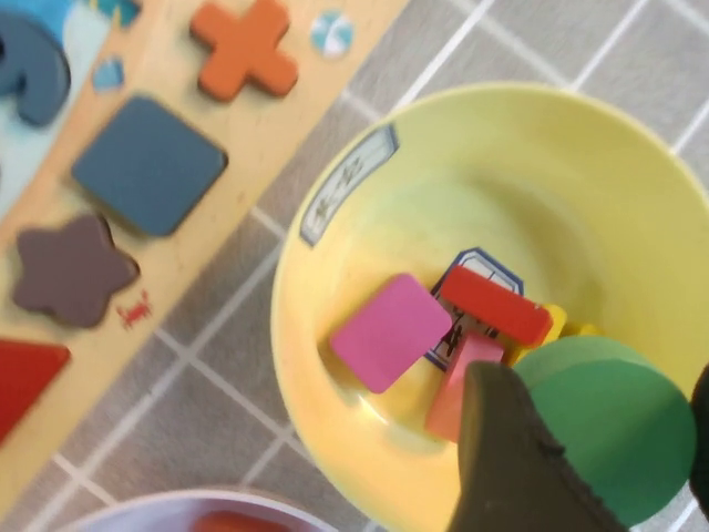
In camera coordinates, the spot at (64,172) has a depth of 20.6cm.
The spot at (496,193) lies at roughly 21.5cm from the camera.
In the real scene, the spot at (195,190) and the spot at (496,193) are separated by 9.4cm, point to point.
distance from the spot at (293,436) to the spot at (293,432) is roughly 0.1cm
The spot at (293,436) is at a depth of 21.0cm.
The spot at (34,461) has a depth from the camera of 20.2cm.
The spot at (517,239) is at a depth of 21.7cm.
